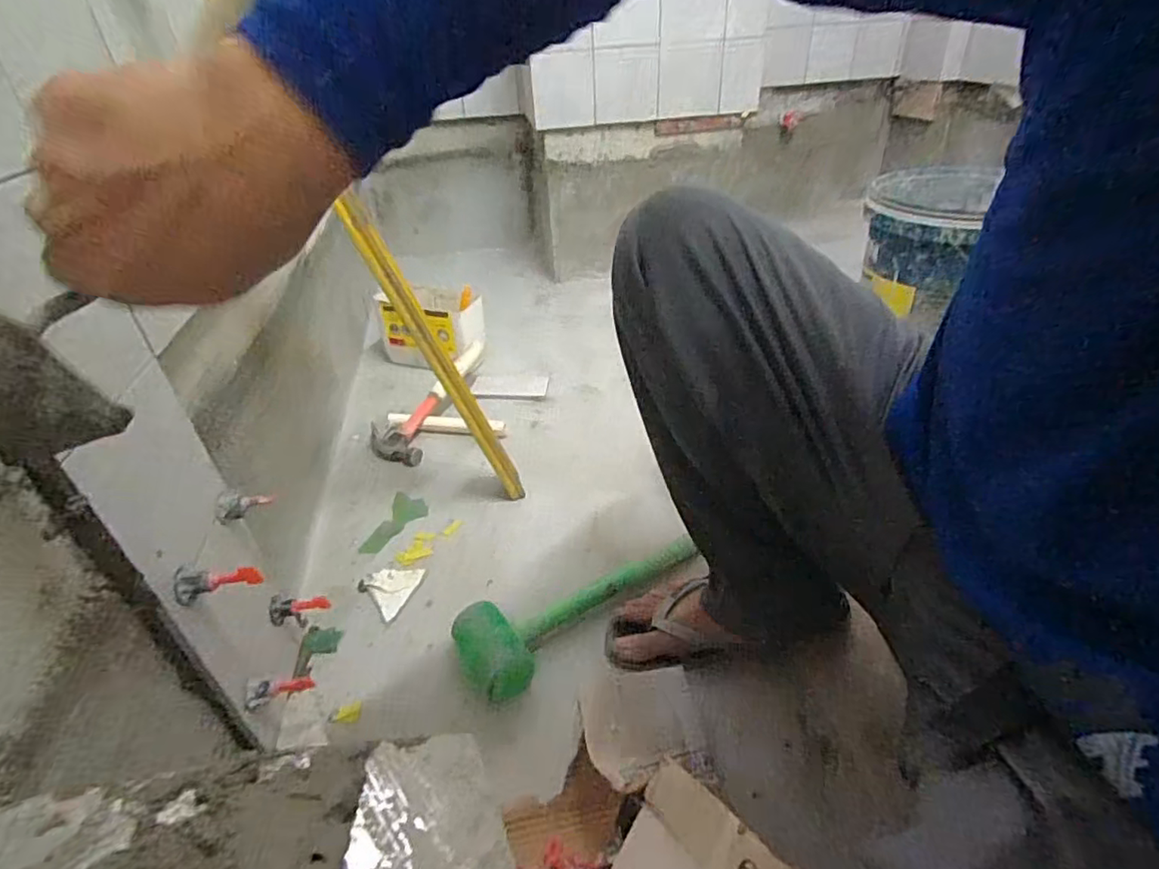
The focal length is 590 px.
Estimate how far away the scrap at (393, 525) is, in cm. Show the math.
Edge pixels: (357, 551), (424, 500)
True size ≈ 12.4 cm
Size in pixels = √((424 − 357)² + (551 − 500)²) = 84 px
Depth = focal length × true size / size in pixels = 590 × 12.4 / 84 = 87.1 cm
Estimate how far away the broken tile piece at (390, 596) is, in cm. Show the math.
Edge pixels: (363, 582), (421, 582)
True size ≈ 7.7 cm
Size in pixels = 421 − 363 = 58 px
Depth = focal length × true size / size in pixels = 590 × 7.7 / 58 = 78.3 cm
